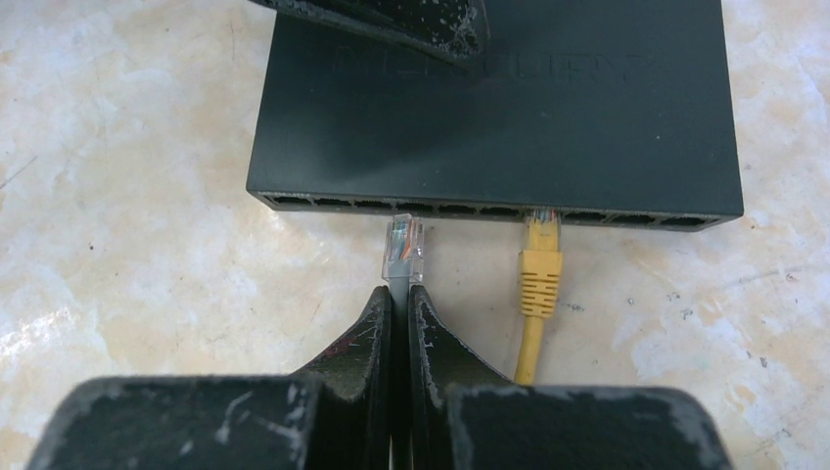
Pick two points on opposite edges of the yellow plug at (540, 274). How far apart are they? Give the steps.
Physical size: about 5.2 cm
Edges: (535, 369), (544, 211)
Apparent size = sqrt((544 - 535)^2 + (369 - 211)^2) = 158 px
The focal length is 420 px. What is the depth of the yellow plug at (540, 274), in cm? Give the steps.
Distance from the camera = focal length * physical size / apparent size = 420 * 5.2 / 158 = 13.8 cm
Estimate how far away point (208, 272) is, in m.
0.16
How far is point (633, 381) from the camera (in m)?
0.14
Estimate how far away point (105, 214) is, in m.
0.17
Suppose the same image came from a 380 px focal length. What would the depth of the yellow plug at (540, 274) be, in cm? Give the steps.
Distance from the camera = focal length * physical size / apparent size = 380 * 5.2 / 158 = 12.5 cm
